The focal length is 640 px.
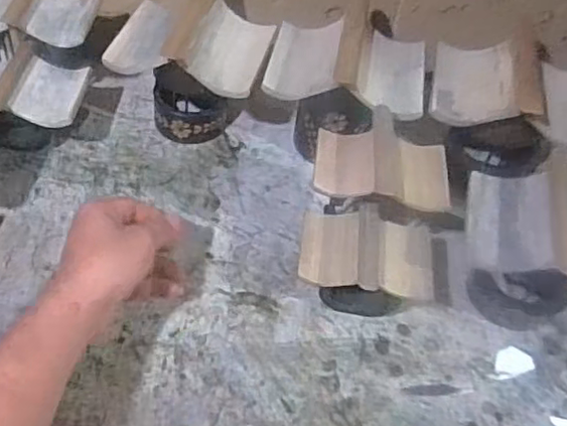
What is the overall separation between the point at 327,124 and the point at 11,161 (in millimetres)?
326

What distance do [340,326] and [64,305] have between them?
0.249 metres

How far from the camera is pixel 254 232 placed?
2.028ft

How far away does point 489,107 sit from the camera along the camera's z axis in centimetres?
60.0

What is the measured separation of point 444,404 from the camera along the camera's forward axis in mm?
535

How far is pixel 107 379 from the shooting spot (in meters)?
0.503

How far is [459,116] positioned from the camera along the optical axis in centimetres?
60.0

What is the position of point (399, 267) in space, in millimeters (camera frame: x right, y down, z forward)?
(93, 43, 547)

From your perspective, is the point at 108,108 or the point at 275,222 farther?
the point at 108,108

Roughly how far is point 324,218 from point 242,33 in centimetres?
22.2

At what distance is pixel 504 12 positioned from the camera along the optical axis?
28.84 inches

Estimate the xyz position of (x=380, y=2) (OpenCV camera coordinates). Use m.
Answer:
(0.110, -0.243, 0.725)

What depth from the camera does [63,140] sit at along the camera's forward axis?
665 millimetres

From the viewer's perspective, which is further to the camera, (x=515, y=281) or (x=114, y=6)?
(x=114, y=6)

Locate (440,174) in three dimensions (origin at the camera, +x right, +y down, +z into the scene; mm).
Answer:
(129, -34, 549)

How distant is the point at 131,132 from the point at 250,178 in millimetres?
143

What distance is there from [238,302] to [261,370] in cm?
6.4

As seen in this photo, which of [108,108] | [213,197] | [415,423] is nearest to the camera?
[415,423]

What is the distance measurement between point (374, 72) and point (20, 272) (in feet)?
1.255

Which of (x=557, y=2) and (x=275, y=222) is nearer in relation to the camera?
(x=275, y=222)

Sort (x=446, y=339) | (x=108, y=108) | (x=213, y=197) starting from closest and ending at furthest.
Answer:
(x=446, y=339) < (x=213, y=197) < (x=108, y=108)

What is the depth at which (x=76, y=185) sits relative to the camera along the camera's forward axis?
0.629m

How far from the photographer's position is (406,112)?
59.4 cm
